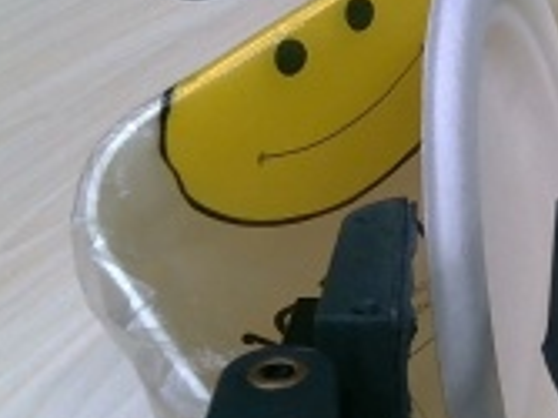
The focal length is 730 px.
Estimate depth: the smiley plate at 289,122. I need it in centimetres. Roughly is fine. Its depth is about 18 centimetres.
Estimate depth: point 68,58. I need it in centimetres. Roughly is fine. Its depth is about 39 centimetres.
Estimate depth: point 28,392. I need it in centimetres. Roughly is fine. Its depth is about 29 centimetres.
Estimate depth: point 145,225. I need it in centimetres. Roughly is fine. Its depth is about 16 centimetres.
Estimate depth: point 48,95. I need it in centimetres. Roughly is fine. Its depth is about 38 centimetres.
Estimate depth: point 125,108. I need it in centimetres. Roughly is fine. Its depth is about 36 centimetres.
